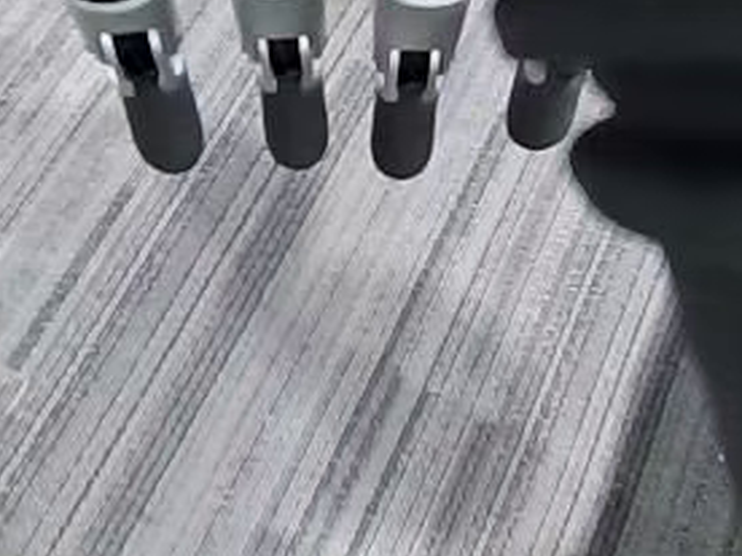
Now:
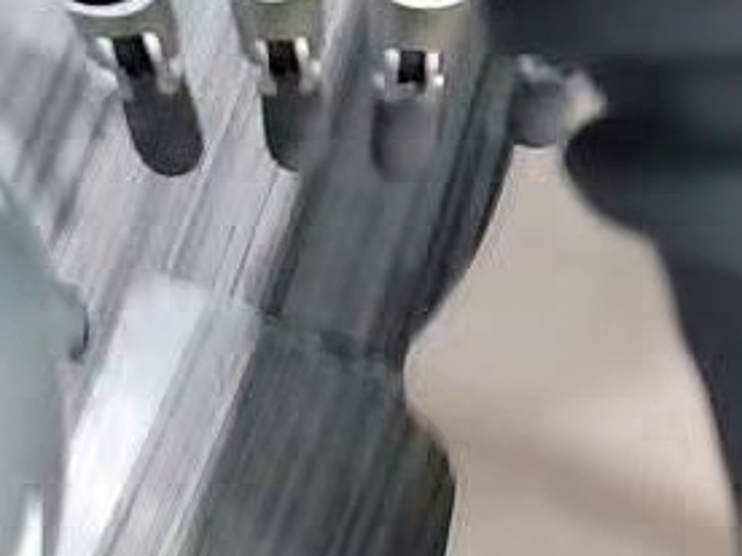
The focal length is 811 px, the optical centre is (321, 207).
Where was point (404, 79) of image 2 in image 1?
on the gripper
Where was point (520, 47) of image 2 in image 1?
on the gripper
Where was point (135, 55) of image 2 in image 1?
on the gripper
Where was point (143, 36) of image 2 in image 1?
on the gripper
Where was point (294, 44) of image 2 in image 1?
on the gripper
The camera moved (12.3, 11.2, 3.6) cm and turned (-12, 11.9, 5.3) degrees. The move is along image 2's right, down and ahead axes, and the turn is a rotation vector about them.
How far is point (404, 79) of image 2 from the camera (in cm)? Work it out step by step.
Same point in image 1: it moves with the camera, so can't triangulate
Estimated depth: about 16.4 cm
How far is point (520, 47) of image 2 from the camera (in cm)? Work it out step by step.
Same point in image 1: it moves with the camera, so can't triangulate
Estimated depth: about 7.0 cm
